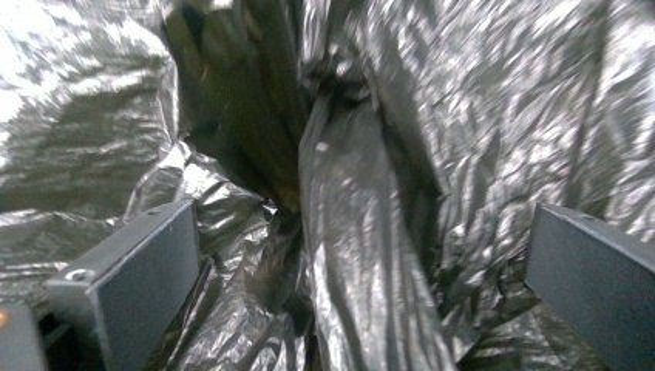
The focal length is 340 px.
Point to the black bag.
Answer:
(363,232)

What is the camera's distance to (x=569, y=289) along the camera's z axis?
0.255ft

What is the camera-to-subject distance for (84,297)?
0.169 feet
